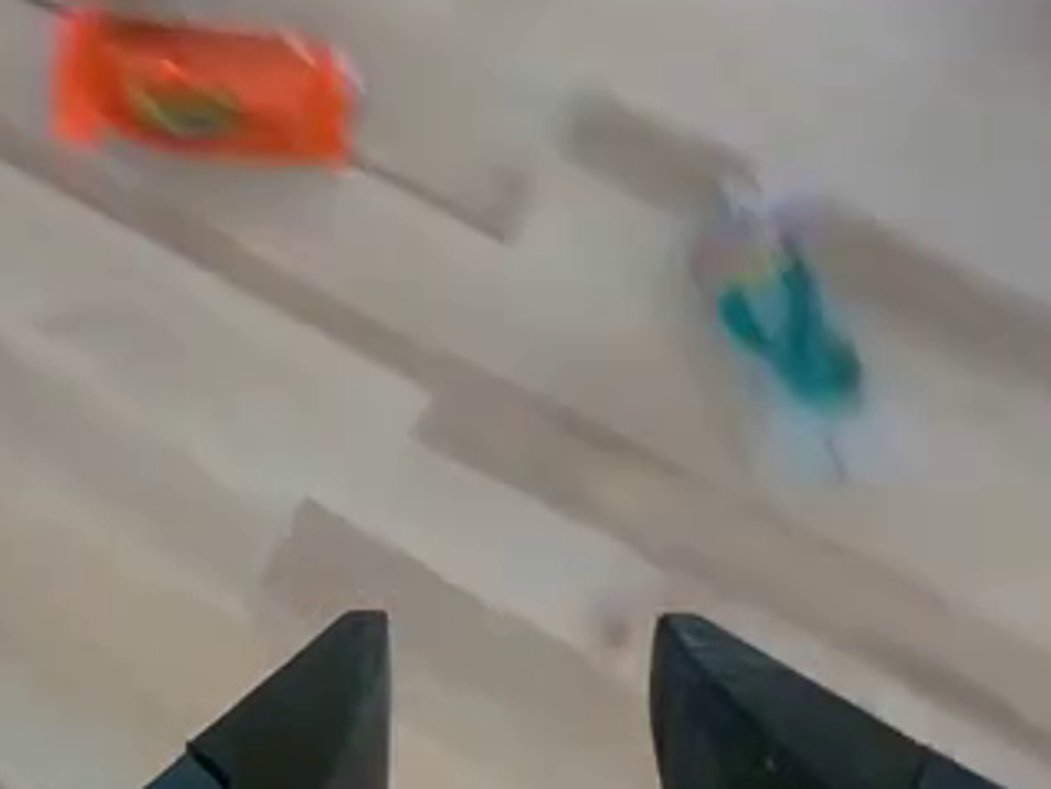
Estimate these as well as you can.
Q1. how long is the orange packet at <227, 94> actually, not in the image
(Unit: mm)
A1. I make the orange packet at <227, 94> about 80 mm.

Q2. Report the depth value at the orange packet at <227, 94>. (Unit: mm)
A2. The orange packet at <227, 94> sits about 272 mm away.

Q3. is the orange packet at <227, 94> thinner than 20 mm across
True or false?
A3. False

